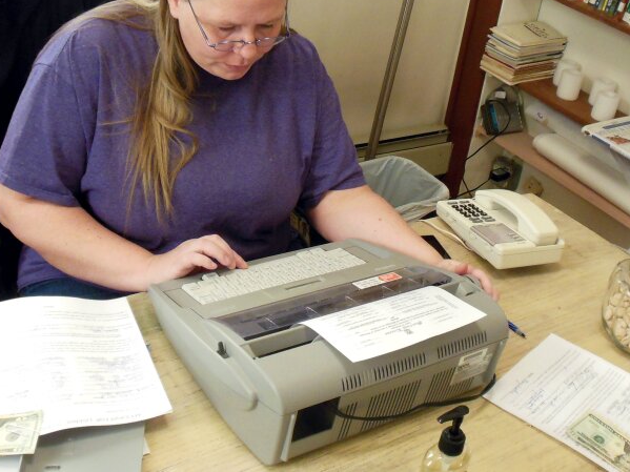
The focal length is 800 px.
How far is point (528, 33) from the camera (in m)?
2.611
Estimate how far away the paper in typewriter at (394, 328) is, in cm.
101.2
